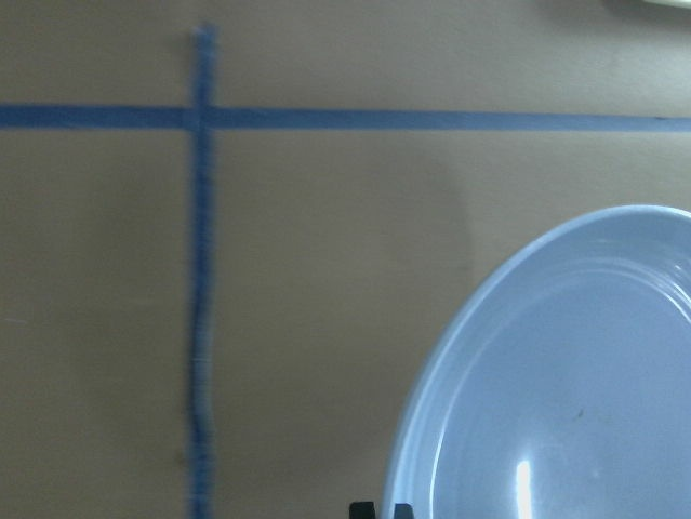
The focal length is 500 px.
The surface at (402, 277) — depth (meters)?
0.270 meters
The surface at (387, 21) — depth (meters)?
0.250 meters
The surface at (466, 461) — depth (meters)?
0.183 meters
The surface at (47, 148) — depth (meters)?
0.198 meters
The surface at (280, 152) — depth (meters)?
0.235 meters
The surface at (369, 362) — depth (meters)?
0.267 meters
